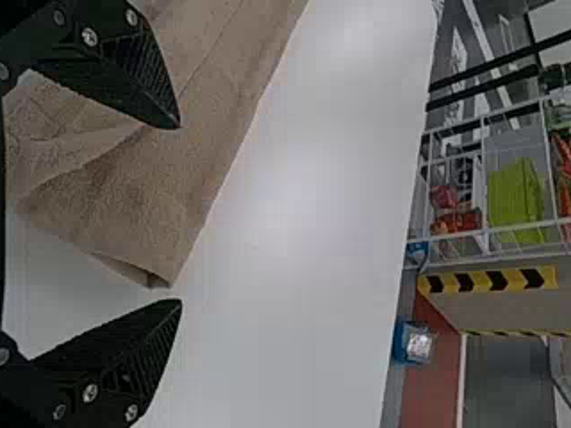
Of the two, point (372, 170) and point (320, 229), the farther is point (372, 170).
From the viewpoint of this photo, point (77, 166) is 0.25 meters away.
The extra depth of point (411, 353) over point (261, 350) is 1.68 meters.
